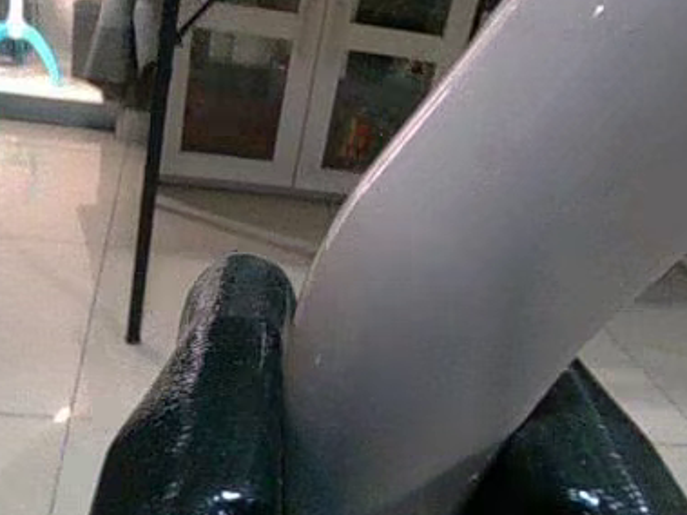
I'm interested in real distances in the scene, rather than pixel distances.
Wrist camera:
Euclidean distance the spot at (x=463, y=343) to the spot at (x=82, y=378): 42.2 inches
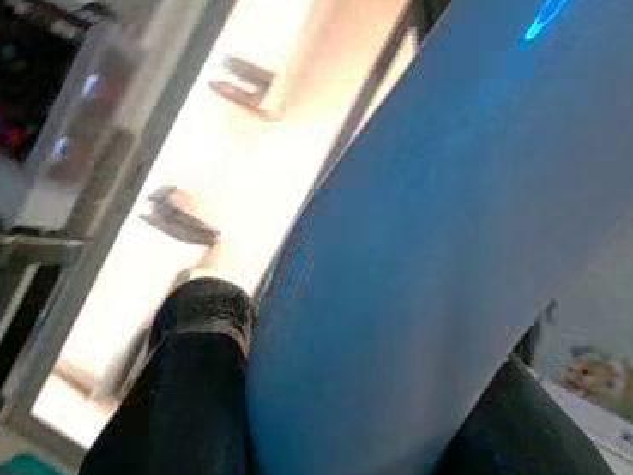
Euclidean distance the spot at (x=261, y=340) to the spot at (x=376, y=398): 0.5 inches
